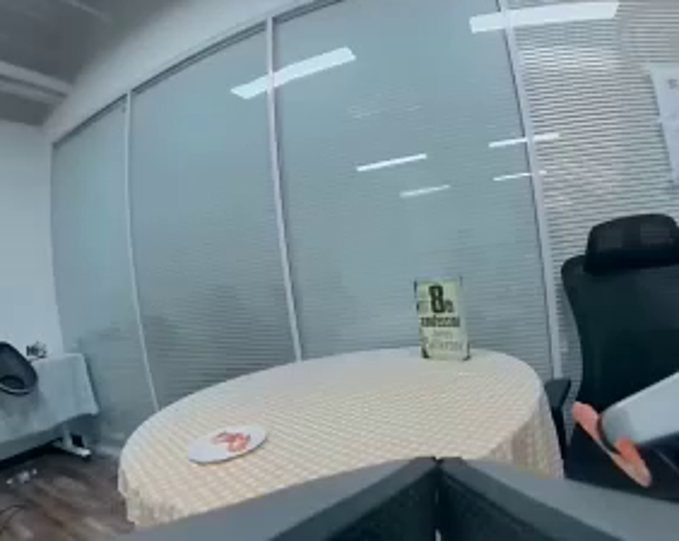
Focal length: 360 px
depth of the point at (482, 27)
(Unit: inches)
50.6 inches
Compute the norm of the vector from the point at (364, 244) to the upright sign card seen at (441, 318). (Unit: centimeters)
57.3 centimeters
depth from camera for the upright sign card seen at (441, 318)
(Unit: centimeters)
104.0 centimeters
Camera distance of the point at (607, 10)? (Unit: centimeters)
105.1 centimeters
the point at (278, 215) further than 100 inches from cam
no
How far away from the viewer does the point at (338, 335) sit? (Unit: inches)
62.0 inches
